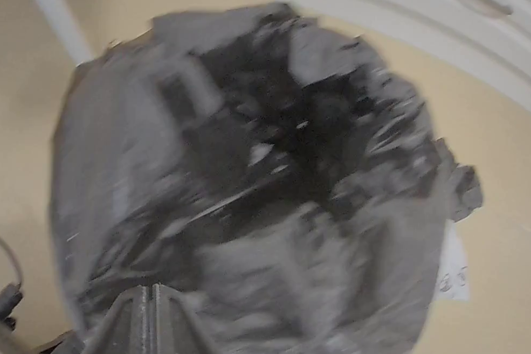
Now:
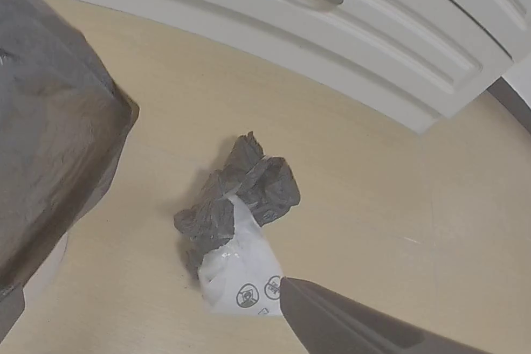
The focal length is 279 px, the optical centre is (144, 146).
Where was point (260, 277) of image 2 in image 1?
[454, 268]
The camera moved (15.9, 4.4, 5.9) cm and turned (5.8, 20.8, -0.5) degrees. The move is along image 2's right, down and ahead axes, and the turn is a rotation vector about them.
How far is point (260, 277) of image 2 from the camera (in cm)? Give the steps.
In image 1: (454, 268)
Lens distortion: too large to triangulate
Depth ≈ 23.8 cm
